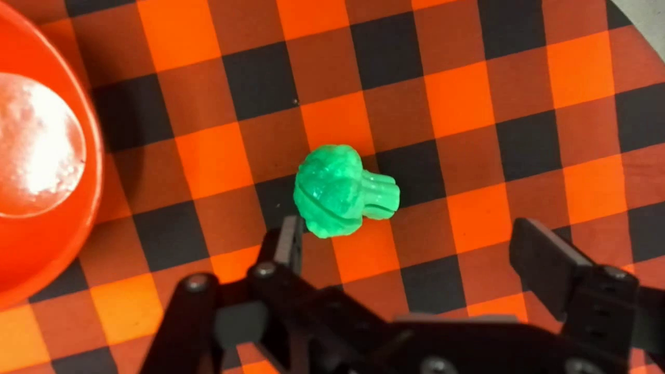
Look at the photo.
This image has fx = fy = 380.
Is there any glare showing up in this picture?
Yes, there's a bright, washed-out reflection on the shiny surface at the left edge.
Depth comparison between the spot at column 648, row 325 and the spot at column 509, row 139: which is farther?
the spot at column 509, row 139
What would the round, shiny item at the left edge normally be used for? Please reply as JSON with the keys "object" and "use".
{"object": "bowl or dish", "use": "holding or serving food"}
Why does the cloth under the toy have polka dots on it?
It doesn't; the pattern is checkered.
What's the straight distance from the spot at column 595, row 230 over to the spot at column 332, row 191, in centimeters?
19.1 cm
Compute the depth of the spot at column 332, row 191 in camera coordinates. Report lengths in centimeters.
20.7 cm
